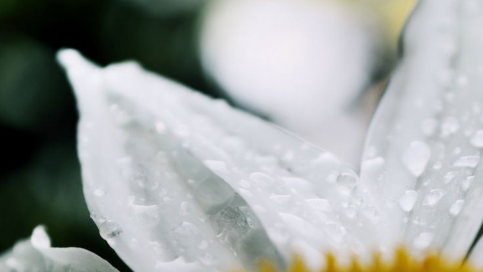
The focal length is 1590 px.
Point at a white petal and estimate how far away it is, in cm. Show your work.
Pixel: (235, 170)
Endpoints: (82, 113), (366, 253)
Span in pixels = sqrt((366 - 82)^2 + (253 - 113)^2) = 317 px
Real span: about 1.6 cm
Distance = focal length * real span / span in pixels = 1590 * 1.6 / 317 = 8.0 cm
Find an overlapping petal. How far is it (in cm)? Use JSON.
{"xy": [455, 100], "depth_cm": 7.9}
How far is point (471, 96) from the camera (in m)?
0.079
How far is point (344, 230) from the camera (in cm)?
7.6
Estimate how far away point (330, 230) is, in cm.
7.6
